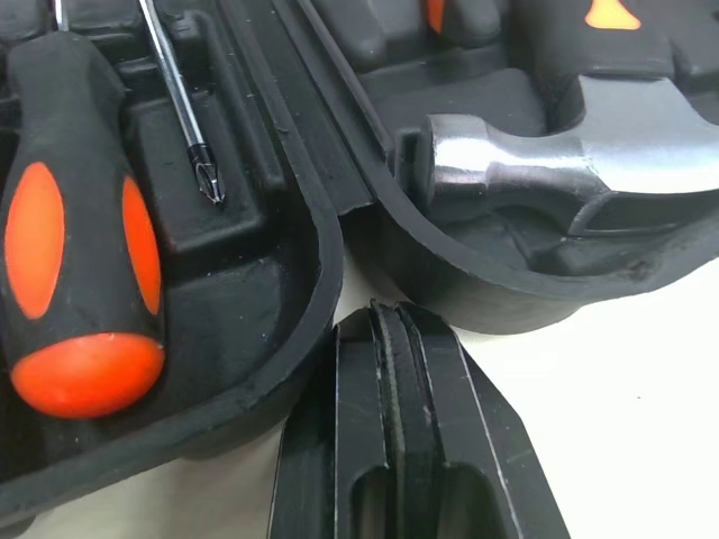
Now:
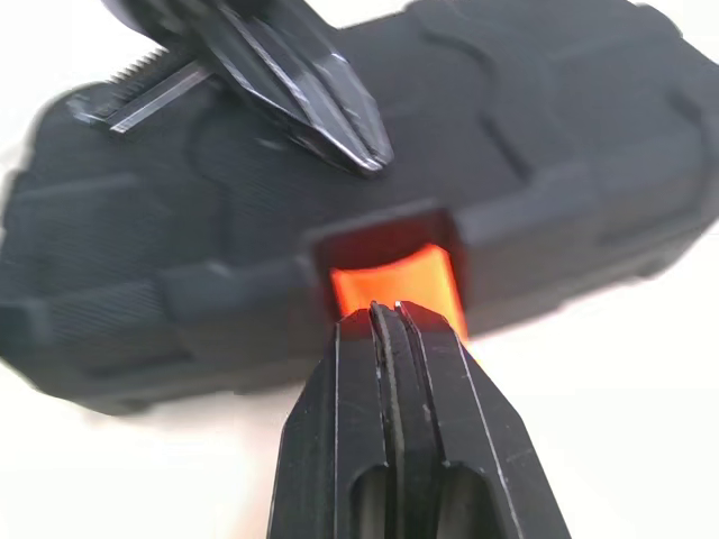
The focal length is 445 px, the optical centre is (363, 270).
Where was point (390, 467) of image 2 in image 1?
on the gripper
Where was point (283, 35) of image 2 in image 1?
out of view
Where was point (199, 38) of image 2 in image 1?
out of view
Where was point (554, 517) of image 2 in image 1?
on the gripper
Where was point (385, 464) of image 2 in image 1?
on the gripper
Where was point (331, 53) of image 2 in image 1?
out of view
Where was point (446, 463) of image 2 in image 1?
on the gripper
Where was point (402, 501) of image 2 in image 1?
on the gripper
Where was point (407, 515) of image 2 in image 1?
on the gripper
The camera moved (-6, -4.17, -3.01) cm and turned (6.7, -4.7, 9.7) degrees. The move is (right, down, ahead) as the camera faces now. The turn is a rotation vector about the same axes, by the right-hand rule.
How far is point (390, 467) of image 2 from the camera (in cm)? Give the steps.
Match in image 1: it moves with the camera, so can't triangulate
Depth by eye: about 5.6 cm
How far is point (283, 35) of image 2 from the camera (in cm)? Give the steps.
Match in image 1: out of view, so can't triangulate
Depth by eye: about 12.2 cm
